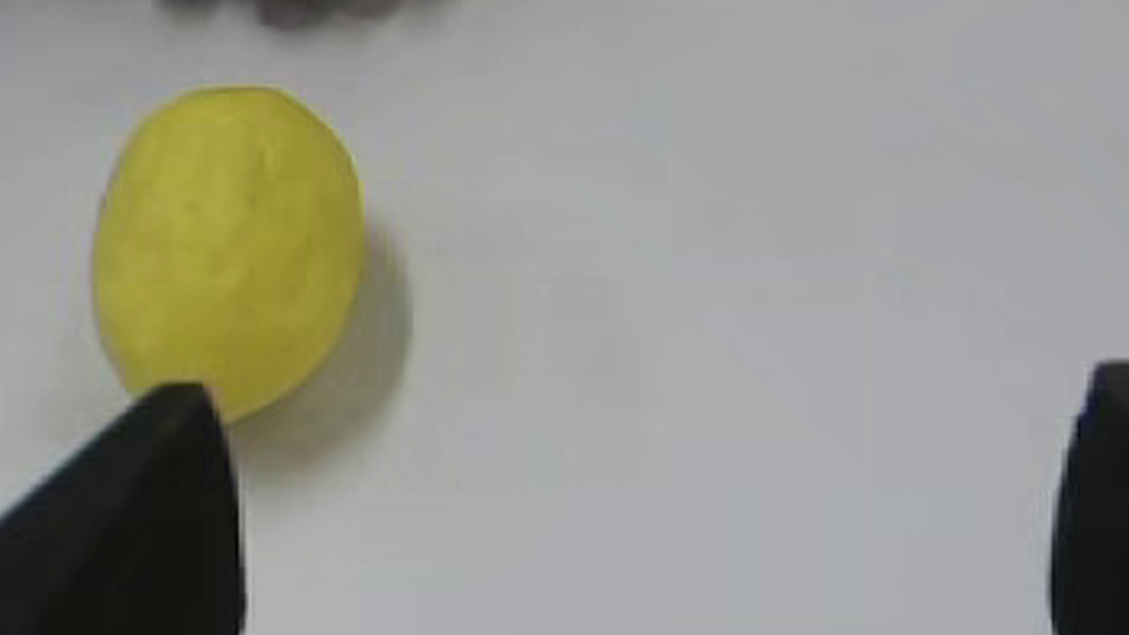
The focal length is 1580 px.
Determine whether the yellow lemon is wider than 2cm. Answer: Yes.
